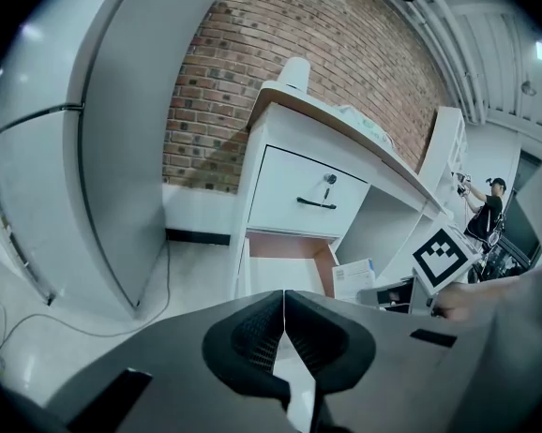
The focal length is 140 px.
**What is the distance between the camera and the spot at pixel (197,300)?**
Somewhere near 601 millimeters.

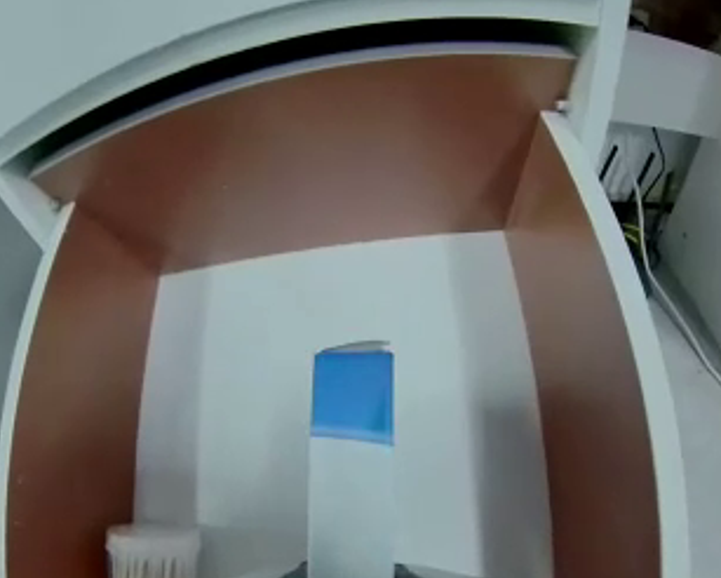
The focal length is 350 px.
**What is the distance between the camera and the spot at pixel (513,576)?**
Somewhere near 135 millimeters.

